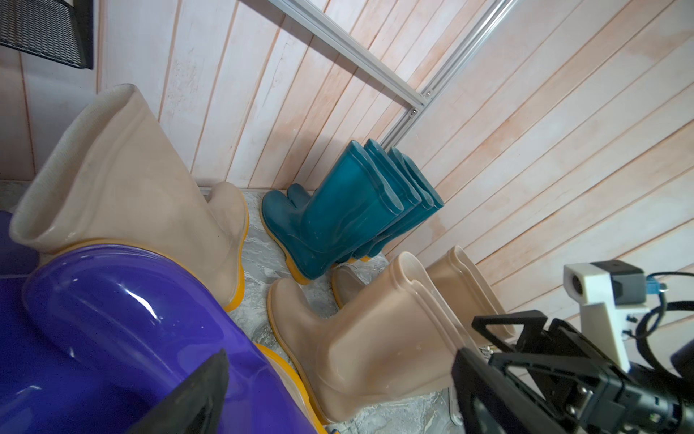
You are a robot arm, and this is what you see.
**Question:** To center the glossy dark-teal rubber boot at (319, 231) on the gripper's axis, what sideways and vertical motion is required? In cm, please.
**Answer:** left 4.3 cm; down 14.5 cm

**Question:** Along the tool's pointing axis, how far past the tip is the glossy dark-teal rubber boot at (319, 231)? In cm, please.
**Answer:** 36.0 cm

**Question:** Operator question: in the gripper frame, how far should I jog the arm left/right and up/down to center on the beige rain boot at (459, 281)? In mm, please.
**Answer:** right 196 mm; down 175 mm

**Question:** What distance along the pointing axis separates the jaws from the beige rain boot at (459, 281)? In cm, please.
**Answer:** 25.4 cm

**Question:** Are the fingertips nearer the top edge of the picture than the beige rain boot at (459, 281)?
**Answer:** no

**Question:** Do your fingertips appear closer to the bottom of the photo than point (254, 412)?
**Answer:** no

